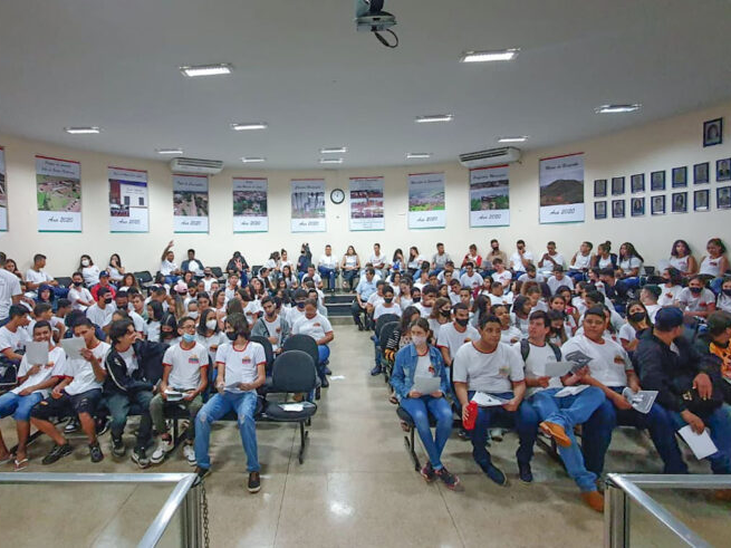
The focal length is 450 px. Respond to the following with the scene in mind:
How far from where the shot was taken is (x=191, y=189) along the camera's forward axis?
12896mm

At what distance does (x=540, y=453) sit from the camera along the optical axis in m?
4.31

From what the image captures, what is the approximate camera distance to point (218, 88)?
6517 mm

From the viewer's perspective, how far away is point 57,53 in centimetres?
497

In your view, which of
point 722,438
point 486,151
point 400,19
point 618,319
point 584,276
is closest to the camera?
point 722,438

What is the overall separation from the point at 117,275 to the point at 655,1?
10.9 metres

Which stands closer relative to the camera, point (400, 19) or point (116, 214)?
point (400, 19)

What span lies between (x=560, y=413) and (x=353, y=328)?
22.8 ft

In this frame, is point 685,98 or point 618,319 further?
point 685,98

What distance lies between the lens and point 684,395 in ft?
12.1

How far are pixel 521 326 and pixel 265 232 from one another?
9.44m

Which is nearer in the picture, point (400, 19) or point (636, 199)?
point (400, 19)

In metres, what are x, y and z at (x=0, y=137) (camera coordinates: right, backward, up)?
(-7.43, -8.43, 2.77)

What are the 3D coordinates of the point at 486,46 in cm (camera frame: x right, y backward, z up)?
(140, -563, 272)

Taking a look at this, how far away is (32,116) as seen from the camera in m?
7.41

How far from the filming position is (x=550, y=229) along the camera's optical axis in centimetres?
1259

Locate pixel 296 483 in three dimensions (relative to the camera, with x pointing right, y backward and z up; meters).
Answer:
(-0.57, -3.62, -1.69)

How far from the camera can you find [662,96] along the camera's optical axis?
8.25 metres

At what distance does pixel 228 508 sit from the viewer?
3238 mm

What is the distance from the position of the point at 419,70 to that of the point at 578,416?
4789 mm

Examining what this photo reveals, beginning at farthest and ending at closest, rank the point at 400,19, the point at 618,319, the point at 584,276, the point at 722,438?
the point at 584,276
the point at 618,319
the point at 400,19
the point at 722,438

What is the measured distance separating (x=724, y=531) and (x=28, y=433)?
5.42 meters

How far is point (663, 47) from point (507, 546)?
606 cm
